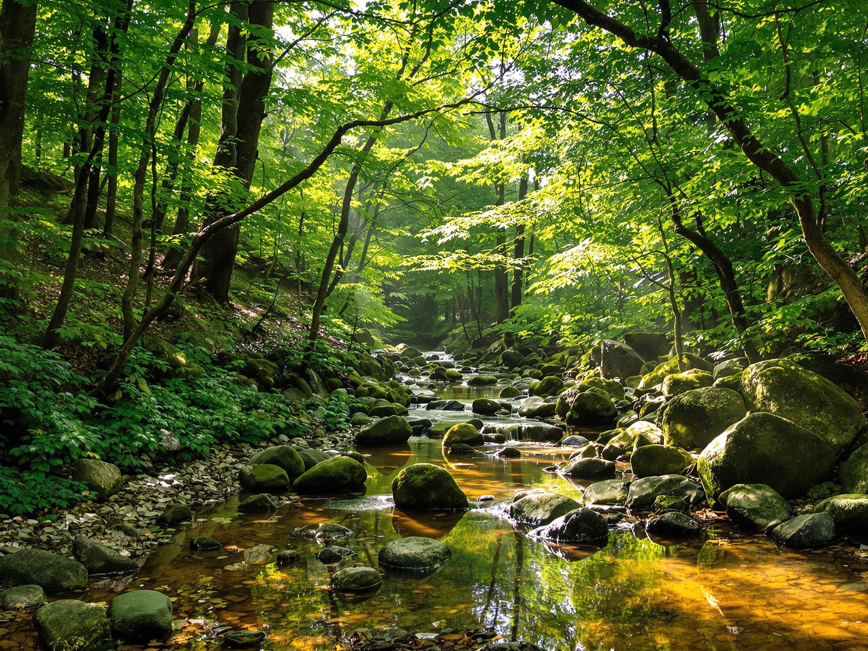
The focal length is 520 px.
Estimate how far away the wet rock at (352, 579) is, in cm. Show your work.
Edges: (329, 582), (381, 576)
Actual span ≈ 39.3 cm
Span in pixels = √((381 - 329)² + (582 - 576)²) = 52 px
Distance from the camera = focal length · actual span / span in pixels = 520 · 39.3 / 52 = 393.0 cm
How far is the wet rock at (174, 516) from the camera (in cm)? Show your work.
Edges: (156, 521), (192, 514)
Actual span ≈ 36.1 cm
Span in pixels = √((192 - 156)² + (521 - 514)²) = 37 px
Distance from the camera = focal length · actual span / span in pixels = 520 · 36.1 / 37 = 507.4 cm
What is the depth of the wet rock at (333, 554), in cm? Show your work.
Edges: (316, 556), (354, 551)
Actual span ≈ 32.7 cm
Span in pixels = √((354 - 316)² + (556 - 551)²) = 38 px
Distance from the camera = focal length · actual span / span in pixels = 520 · 32.7 / 38 = 447.5 cm
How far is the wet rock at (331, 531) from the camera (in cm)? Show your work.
Edges: (314, 533), (353, 533)
Actual span ≈ 37.7 cm
Span in pixels = 353 - 314 = 39 px
Distance from the camera = focal length · actual span / span in pixels = 520 · 37.7 / 39 = 502.7 cm
